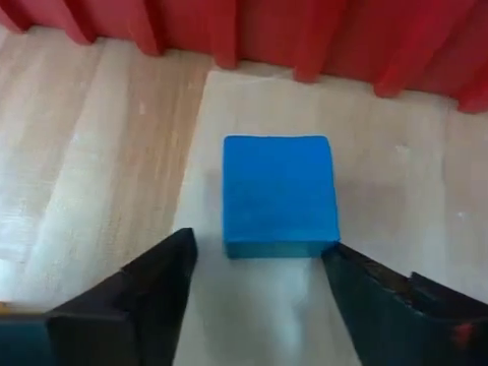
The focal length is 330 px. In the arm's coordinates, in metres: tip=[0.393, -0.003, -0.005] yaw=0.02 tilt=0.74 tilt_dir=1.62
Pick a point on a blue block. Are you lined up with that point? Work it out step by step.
Blue block: pixel (280, 193)
Going straight down, the gripper lands at: (255, 243)
Error right in the image ≈ 0.005 m
Error up in the image ≈ 0.009 m
Image right, in the arm's axes = (cos(yaw), sin(yaw)) = (cos(0.02), sin(0.02)) = (1.000, 0.020)
Image up, in the arm's axes = (-sin(yaw), cos(yaw)) = (-0.020, 1.000)
Move = error right * image right + error up * image up = 0.005 * (1.000, 0.020) + 0.009 * (-0.020, 1.000) = (0.005, 0.009) m
Goal = tip + move = (0.393, -0.003) + (0.005, 0.009) = (0.398, 0.006) m
Distance to move = sqrt(0.005^2 + 0.009^2) = 0.010 m
Lined up (within 0.02 m)? 0.010 < 0.02, so yes
